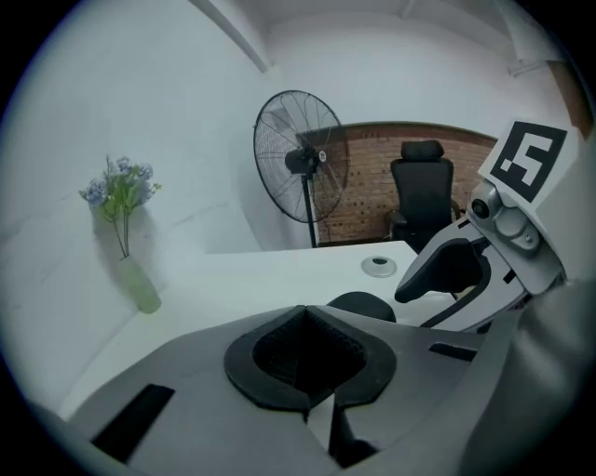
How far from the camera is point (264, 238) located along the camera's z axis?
83.4cm

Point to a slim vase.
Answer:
[140, 284]

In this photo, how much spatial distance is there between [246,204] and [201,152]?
12.75 inches

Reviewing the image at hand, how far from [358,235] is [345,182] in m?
0.911

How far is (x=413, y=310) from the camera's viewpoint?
148mm

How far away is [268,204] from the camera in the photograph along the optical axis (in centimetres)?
92.3

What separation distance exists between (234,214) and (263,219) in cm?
25.3

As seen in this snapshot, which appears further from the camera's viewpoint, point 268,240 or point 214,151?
point 268,240

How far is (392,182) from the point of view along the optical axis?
1416 millimetres

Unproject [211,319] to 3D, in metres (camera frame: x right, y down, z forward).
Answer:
(-0.148, 0.137, 0.190)

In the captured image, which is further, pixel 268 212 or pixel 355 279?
pixel 268 212

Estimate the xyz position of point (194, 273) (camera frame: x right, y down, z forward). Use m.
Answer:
(-0.294, 0.102, 0.325)

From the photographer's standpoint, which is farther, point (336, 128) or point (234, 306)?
point (336, 128)

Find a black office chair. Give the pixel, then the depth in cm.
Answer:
(424, 191), 83.6 cm

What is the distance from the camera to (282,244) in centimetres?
108.4

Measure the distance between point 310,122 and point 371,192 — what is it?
1.095 metres

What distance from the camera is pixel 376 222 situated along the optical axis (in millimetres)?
1647

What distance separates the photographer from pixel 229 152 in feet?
1.859

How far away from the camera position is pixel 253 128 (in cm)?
76.7

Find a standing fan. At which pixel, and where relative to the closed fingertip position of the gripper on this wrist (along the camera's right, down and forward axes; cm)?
(301, 157), offset (-0.9, -50.6, 63.0)
